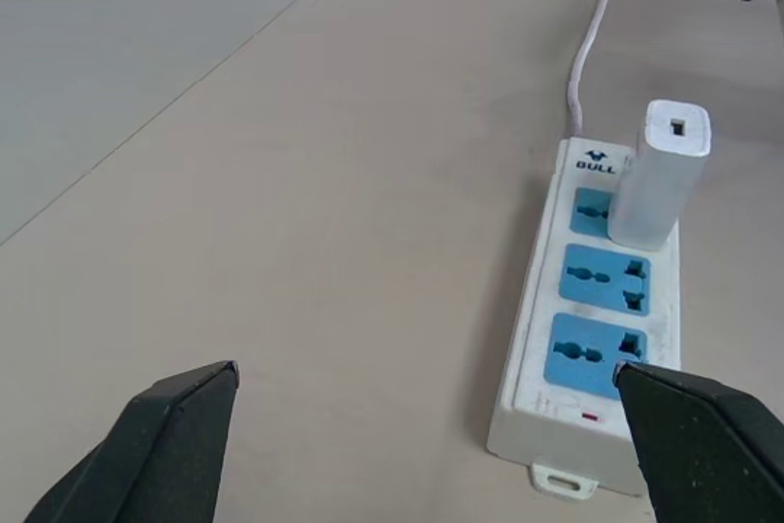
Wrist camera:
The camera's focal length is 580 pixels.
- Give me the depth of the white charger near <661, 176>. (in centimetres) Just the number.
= 21.1
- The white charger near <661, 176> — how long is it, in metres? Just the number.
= 0.057
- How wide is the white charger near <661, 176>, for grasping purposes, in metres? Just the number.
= 0.024
